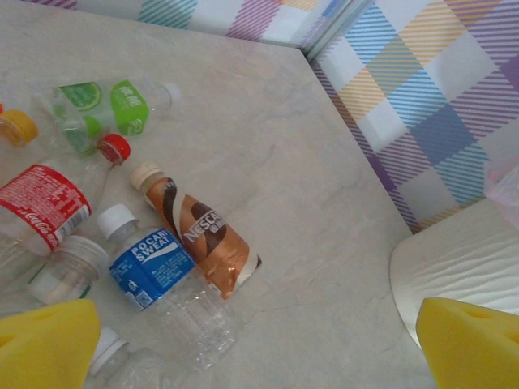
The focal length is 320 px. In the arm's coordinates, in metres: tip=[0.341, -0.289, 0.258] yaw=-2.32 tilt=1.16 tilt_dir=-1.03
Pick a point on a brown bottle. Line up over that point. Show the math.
Brown bottle: at (224, 257)
Where the gripper would land: (110, 380)
Error right in the picture ~ 0.072 m
Error up in the picture ~ 0.104 m
Picture right, in the arm's axes = (cos(yaw), sin(yaw)) = (cos(-2.32), sin(-2.32)) = (-0.681, -0.732)
Picture up, in the arm's axes = (-sin(yaw), cos(yaw)) = (0.732, -0.681)
Move = error right * picture right + error up * picture up = 0.072 * (-0.681, -0.732) + 0.104 * (0.732, -0.681) = (0.027, -0.124) m
Target = tip + move = (0.341, -0.289) + (0.027, -0.124) = (0.368, -0.413) m
Length of the move = sqrt(0.027**2 + (-0.124)**2) = 0.127 m
Lined up to begin with (within 0.02 m)? 0.127 >= 0.02, so no
